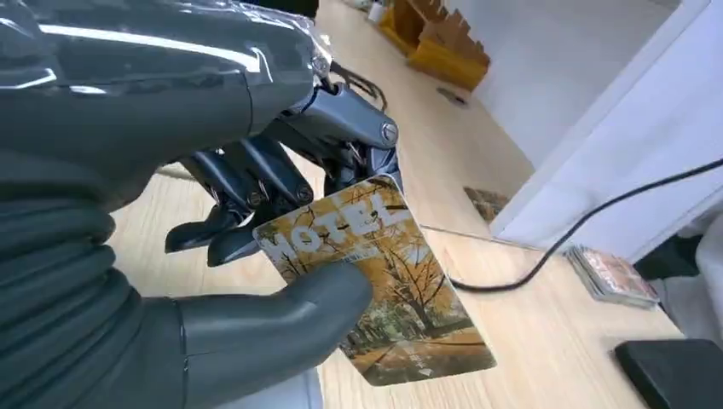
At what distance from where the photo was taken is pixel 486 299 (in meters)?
0.214
